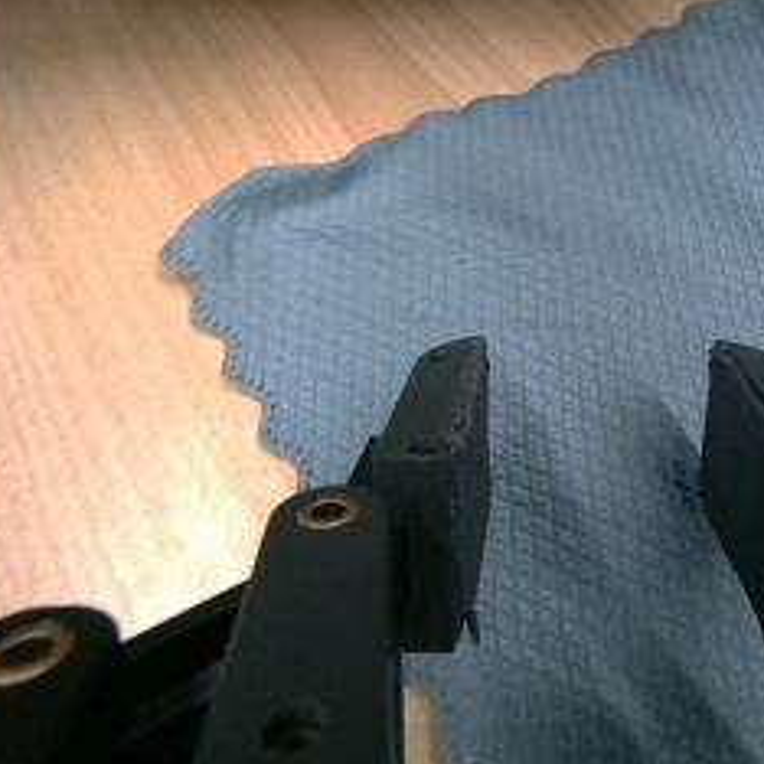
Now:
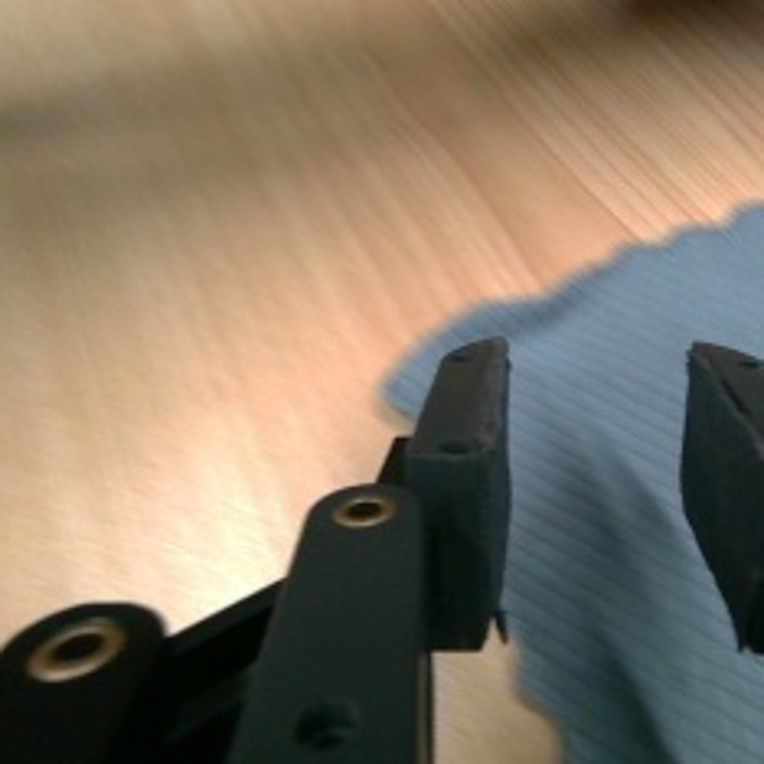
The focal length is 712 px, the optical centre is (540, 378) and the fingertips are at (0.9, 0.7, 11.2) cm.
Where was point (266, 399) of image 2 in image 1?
[66, 257]
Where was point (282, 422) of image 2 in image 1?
[85, 284]
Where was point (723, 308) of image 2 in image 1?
[521, 169]
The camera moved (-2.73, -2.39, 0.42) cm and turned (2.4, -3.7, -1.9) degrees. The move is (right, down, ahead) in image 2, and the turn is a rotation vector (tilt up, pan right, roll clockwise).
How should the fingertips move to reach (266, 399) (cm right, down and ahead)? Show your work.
Match in image 1: (66, 257)
Lens distortion: small
With the camera's turn undone = (66, 257) rotated by (-2.4, 3.7, 1.9) degrees = (136, 277)
Parallax in x = 136 − 266 = -130 px
Pixels from centre = 136 − 540 = -404 px
Depth = (focal length × move right − pixels from centre × move ahead) / parallax = (712 × (-2.73) − (-404) × 0.42) / (-130) = (-1943.76 − (-169.68)) / (-130) = -1774.08 / (-130) = 13.6 cm
Right of the camera = (x − centre x) × depth / focal length = (266 − 540) × 13.6 / 712 = -5.2 cm
Down from the camera = (y − centre y) × depth / focal length = (399 − 378) × 13.6 / 712 = 0.4 cm
Offset = (right, down, depth) − fingertips = (-5.2, 0.4, 13.6) − (0.9, 0.7, 11.2) = (-6.1, -0.3, 2.4) cm
Would closing now pinch that exact spot? no
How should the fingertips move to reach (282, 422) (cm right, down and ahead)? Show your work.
Match in image 1: (85, 284)
Lens distortion: small
With the camera's turn undone = (85, 284) rotated by (-2.4, 3.7, 1.9) degrees = (152, 304)
Parallax in x = 152 − 282 = -130 px
Pixels from centre = 152 − 540 = -388 px
Depth = (focal length × move right − pixels from centre × move ahead) / parallax = (712 × (-2.73) − (-388) × 0.42) / (-130) = (-1943.76 − (-162.96)) / (-130) = -1780.8 / (-130) = 13.7 cm
Right of the camera = (x − centre x) × depth / focal length = (282 − 540) × 13.7 / 712 = -5.0 cm
Down from the camera = (y − centre y) × depth / focal length = (422 − 378) × 13.7 / 712 = 0.8 cm
Offset = (right, down, depth) − fingertips = (-5.0, 0.8, 13.7) − (0.9, 0.7, 11.2) = (-5.9, 0.1, 2.5) cm
Would closing now pinch that exact spot? no
